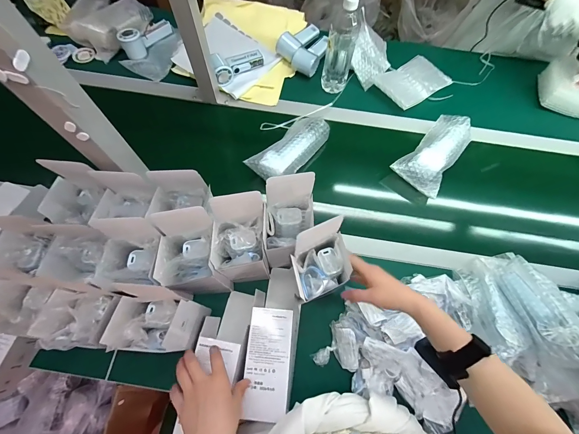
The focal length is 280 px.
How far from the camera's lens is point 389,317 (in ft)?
1.68

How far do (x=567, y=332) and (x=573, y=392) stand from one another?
0.09 m

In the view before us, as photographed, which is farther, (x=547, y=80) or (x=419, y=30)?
(x=419, y=30)

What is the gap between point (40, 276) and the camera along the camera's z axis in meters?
0.36

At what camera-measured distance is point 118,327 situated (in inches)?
14.04

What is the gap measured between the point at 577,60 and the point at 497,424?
0.96m

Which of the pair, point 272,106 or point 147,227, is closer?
point 147,227

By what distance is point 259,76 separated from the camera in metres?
0.74

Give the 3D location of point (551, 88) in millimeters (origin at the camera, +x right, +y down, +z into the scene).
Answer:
(690, -338, 728)

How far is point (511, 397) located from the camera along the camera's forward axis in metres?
0.33

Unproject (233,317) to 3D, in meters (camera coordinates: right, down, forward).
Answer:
(-0.107, 0.193, 0.531)

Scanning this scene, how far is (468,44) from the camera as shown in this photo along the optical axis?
832mm

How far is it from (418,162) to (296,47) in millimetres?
444

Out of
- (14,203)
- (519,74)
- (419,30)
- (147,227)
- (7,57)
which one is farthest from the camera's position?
(419,30)

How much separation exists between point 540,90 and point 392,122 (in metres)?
0.46

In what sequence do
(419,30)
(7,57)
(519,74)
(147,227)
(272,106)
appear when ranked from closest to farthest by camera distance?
(7,57) → (147,227) → (272,106) → (519,74) → (419,30)

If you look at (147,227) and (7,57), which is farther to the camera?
(147,227)

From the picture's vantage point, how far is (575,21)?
58.0 cm

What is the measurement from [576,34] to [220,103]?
0.82 metres

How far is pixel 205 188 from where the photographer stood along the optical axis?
16.54 inches

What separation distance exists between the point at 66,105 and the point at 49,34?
31.23 inches

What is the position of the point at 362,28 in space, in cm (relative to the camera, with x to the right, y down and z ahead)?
(19.2, -49.9, 73.0)

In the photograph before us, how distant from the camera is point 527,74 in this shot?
80.0 centimetres
